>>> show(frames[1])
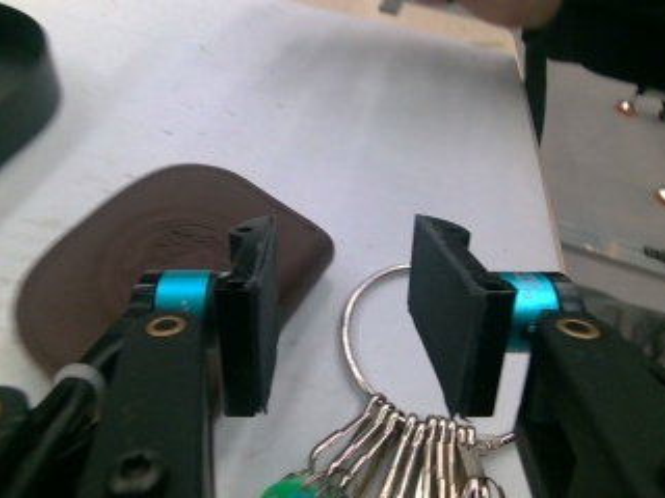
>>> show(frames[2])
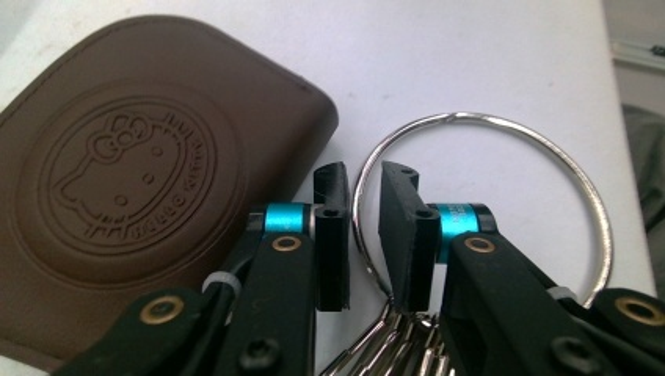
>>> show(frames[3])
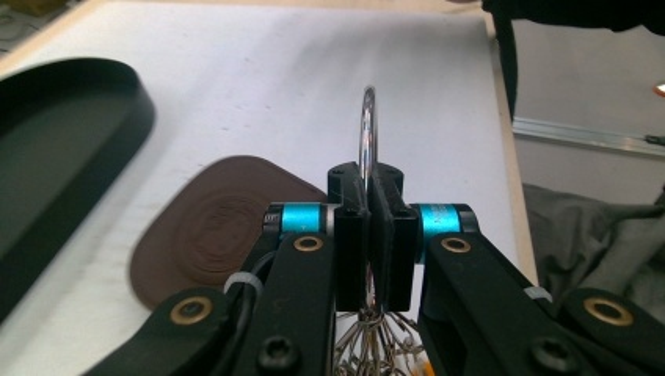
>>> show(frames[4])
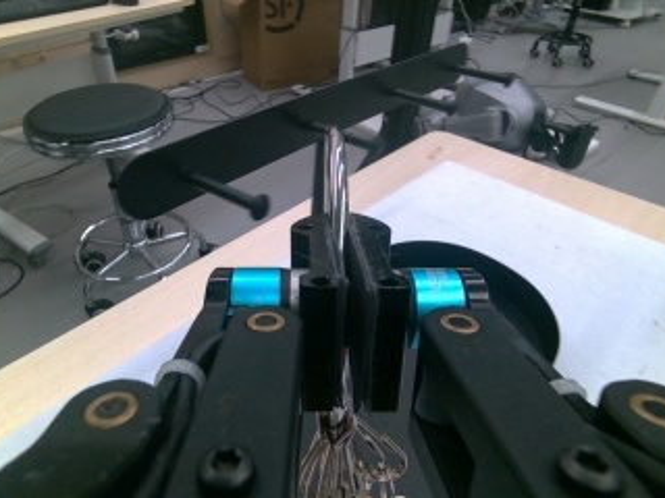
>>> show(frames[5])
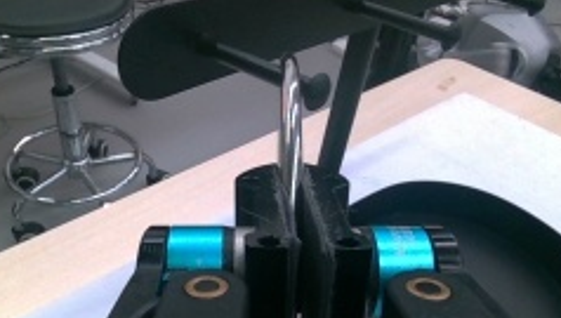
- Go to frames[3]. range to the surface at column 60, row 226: 8.6 inches
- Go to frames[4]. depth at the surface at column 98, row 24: 44.2 inches
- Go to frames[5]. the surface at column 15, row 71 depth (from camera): 69.1 inches
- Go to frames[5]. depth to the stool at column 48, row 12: 35.5 inches
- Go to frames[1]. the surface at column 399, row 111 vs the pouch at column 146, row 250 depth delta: 5.7 inches
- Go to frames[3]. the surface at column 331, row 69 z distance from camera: 13.0 inches
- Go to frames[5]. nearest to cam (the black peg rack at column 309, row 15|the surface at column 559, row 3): the black peg rack at column 309, row 15
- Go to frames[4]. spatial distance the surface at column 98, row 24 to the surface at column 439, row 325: 53.5 inches
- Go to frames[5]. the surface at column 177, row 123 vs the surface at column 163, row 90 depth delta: 57.9 inches
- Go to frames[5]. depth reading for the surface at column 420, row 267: 3.4 inches
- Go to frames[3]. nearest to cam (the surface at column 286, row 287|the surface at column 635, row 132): the surface at column 286, row 287
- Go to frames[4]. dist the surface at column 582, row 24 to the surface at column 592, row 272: 169.5 inches
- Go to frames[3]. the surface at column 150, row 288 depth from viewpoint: 6.9 inches
